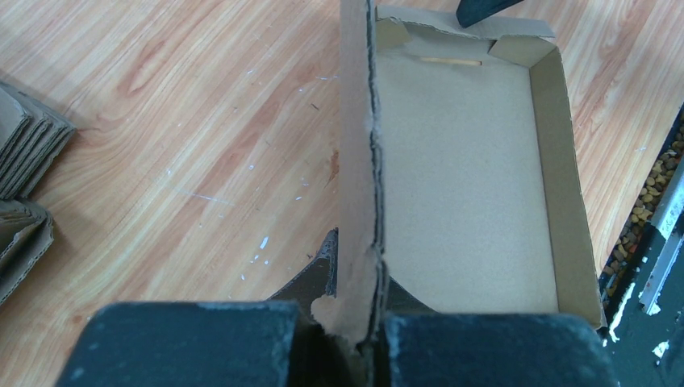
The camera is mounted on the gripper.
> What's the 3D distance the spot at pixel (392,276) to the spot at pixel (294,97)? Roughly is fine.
Straight line: 15 centimeters.
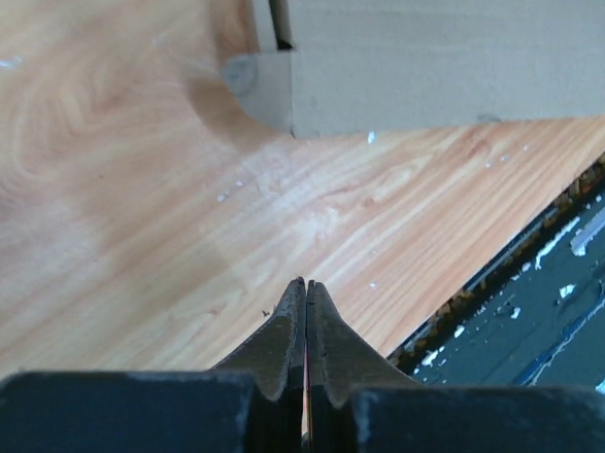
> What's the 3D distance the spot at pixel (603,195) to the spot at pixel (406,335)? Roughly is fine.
Straight line: 16 centimeters.
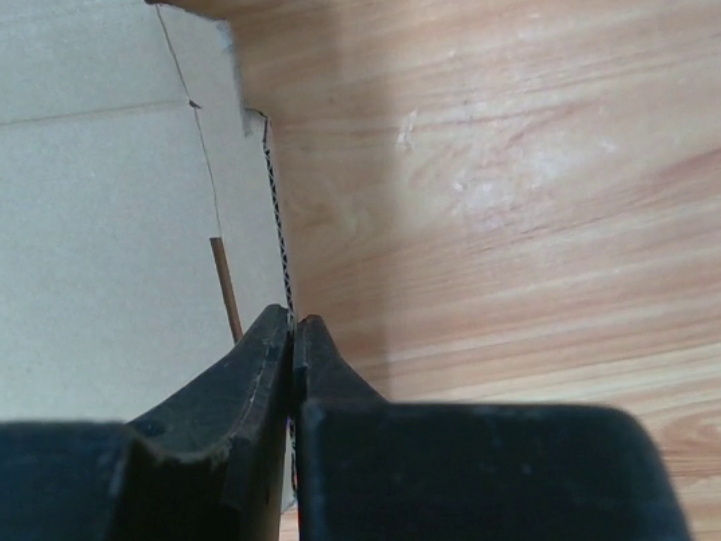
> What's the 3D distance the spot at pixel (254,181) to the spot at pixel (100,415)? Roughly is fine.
Straight line: 11 centimeters.
